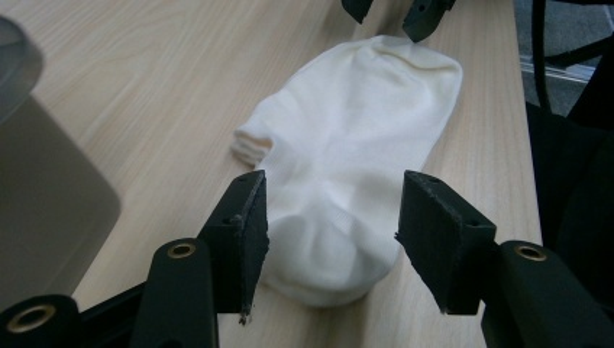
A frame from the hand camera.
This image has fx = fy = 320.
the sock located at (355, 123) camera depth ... 15.5 centimetres
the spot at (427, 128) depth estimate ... 16.0 centimetres
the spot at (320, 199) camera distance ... 12.2 centimetres
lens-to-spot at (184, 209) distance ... 14.4 centimetres
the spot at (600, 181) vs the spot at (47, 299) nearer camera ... the spot at (47, 299)
